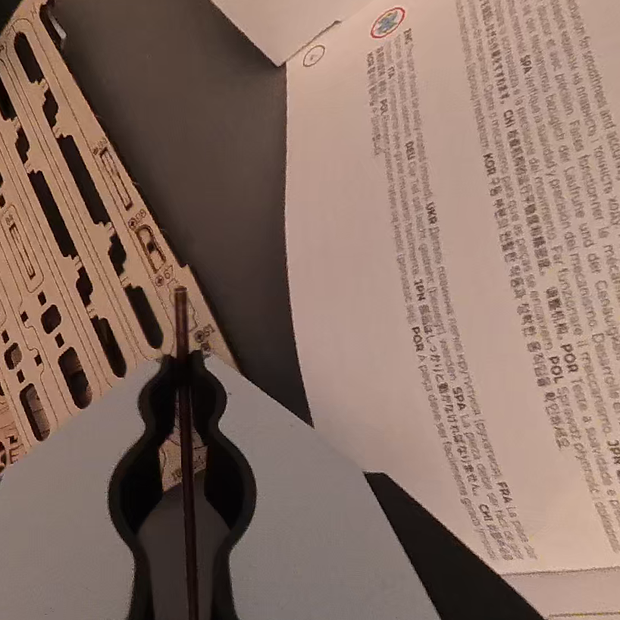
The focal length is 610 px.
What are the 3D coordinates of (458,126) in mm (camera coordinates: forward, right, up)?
(139, 27, 34)

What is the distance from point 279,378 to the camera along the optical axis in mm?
165

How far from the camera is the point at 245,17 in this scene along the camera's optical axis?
0.165 meters

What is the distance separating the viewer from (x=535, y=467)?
116 millimetres

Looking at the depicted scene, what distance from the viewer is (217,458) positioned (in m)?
0.099

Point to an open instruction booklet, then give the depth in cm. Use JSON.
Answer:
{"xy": [605, 236], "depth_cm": 11.5}

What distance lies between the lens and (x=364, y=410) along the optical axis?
0.421 feet

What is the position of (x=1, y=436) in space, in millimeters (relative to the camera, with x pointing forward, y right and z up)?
(211, -119, -49)

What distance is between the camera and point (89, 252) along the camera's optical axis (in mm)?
185

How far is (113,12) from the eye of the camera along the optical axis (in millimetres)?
228

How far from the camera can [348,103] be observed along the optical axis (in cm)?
16.2
